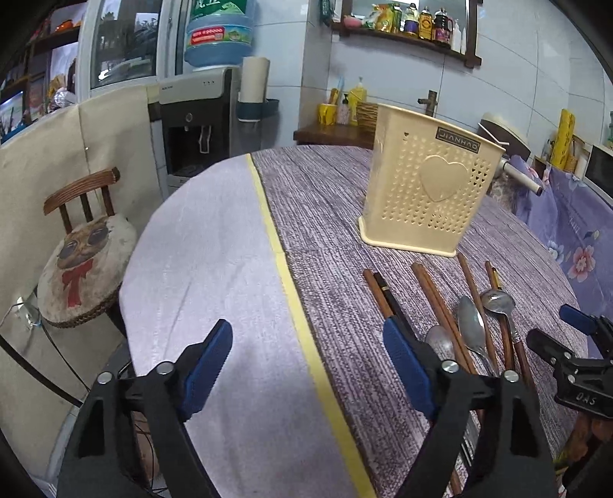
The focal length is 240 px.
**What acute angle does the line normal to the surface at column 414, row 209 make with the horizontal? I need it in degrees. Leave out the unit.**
4

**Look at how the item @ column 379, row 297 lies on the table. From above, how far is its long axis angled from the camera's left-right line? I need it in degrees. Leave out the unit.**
78

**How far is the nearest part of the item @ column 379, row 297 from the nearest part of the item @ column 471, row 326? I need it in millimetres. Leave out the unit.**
65

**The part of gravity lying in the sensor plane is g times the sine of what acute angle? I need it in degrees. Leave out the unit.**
51

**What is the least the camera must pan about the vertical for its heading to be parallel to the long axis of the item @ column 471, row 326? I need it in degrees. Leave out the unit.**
18

